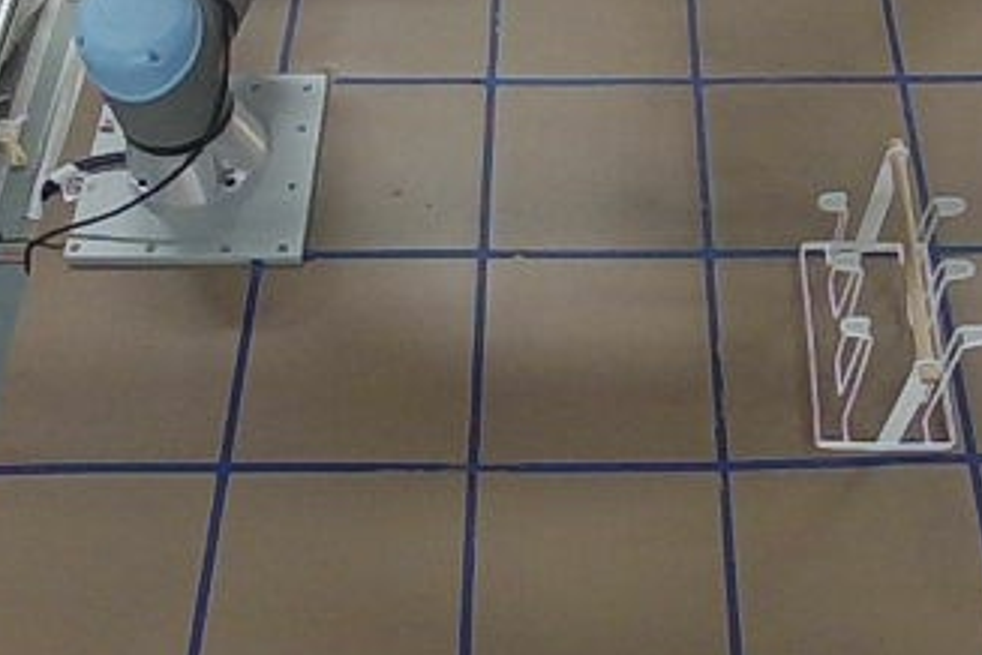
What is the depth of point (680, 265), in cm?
117.1
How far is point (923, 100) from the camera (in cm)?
127.6
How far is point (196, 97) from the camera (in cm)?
107.6
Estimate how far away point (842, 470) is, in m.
1.056
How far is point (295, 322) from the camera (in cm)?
113.9
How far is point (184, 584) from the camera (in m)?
1.005
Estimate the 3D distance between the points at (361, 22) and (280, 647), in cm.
74.0
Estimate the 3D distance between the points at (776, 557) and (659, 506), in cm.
11.7
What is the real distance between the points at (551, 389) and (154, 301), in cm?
42.7
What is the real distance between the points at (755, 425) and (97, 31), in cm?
72.0
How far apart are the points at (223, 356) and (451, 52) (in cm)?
45.5
